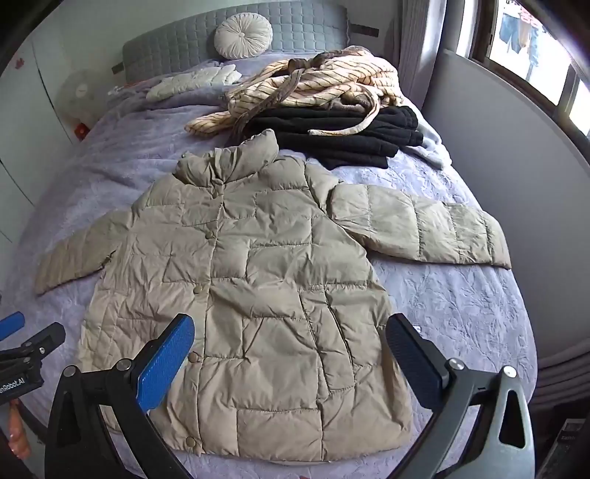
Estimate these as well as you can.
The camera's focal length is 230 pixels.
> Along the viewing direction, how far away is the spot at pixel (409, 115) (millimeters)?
Somewhere near 452 millimeters.
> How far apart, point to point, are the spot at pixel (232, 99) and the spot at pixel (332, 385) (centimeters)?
69.7 centimeters
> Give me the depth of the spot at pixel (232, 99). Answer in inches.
About 20.5 inches from the camera.
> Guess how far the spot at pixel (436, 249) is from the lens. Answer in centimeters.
It's 33.8 centimeters away.
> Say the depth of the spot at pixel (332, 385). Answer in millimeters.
That's 242 millimeters.
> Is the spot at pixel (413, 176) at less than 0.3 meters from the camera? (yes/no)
No.
